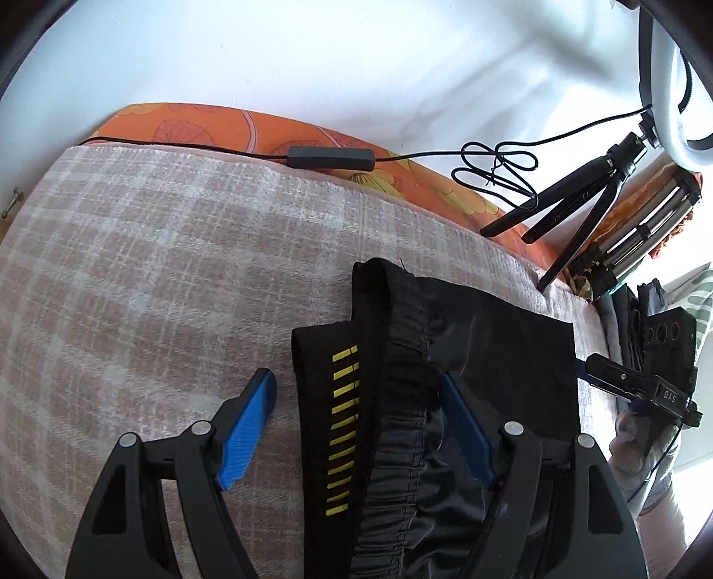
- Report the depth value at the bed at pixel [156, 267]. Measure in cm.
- The bed at pixel [156, 267] has a depth from the camera of 11.4 cm.
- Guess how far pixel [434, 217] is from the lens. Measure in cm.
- The z-distance from the camera to pixel [434, 217] is 21.6 cm.
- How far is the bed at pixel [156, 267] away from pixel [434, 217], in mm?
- Measured point to point, the bed at pixel [156, 267] and pixel [434, 217] are 205 mm apart.
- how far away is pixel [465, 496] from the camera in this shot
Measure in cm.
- From the lens, pixel [465, 496] is about 10.8 cm away.
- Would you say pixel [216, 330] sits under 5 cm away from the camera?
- No.
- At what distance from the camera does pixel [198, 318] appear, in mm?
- Pixel [198, 318] sits 113 mm from the camera.
